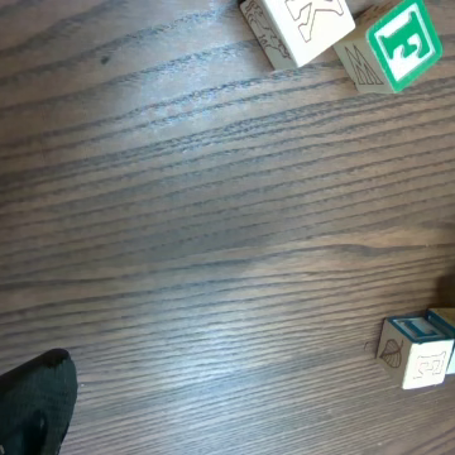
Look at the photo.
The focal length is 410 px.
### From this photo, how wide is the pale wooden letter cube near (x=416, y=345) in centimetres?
4.0 cm

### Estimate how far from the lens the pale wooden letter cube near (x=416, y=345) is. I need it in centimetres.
22.7 cm

